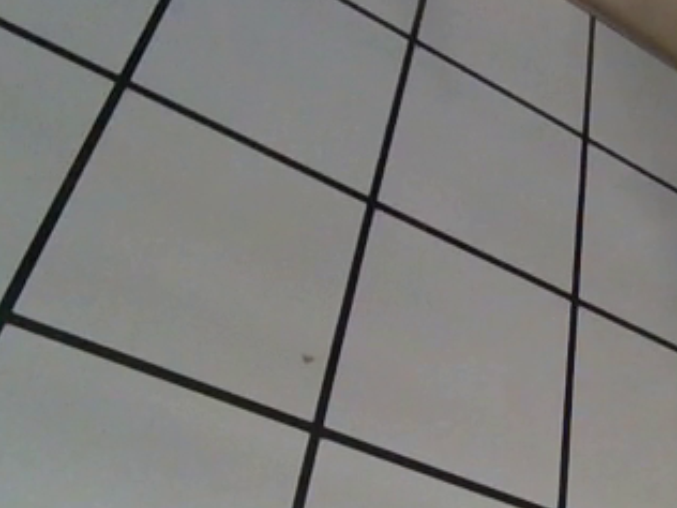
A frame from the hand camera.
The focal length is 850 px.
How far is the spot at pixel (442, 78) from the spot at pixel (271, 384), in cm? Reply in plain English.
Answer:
The distance is about 18.1 centimetres.
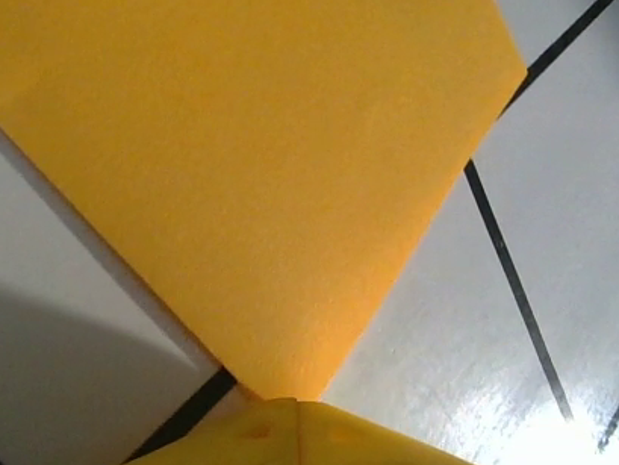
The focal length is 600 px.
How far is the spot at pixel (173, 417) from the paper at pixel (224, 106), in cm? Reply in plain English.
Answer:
The distance is about 4.6 centimetres.
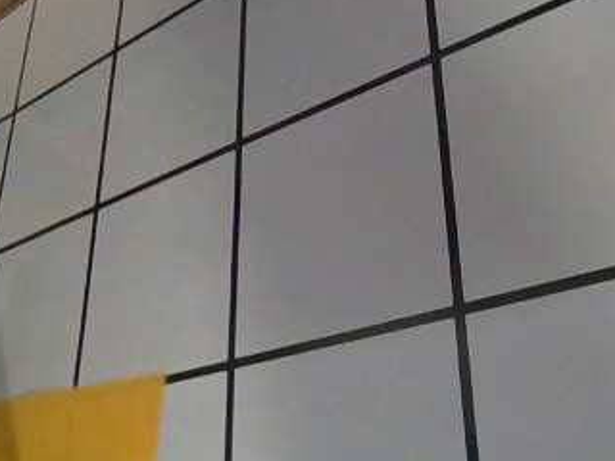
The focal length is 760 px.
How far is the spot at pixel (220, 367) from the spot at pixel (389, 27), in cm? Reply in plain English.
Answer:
The distance is about 15.1 centimetres.
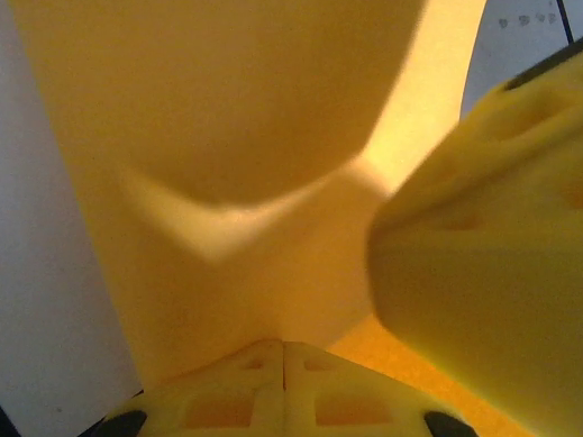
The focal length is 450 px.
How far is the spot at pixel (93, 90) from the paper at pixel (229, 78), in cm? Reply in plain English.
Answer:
The distance is about 2.5 centimetres.
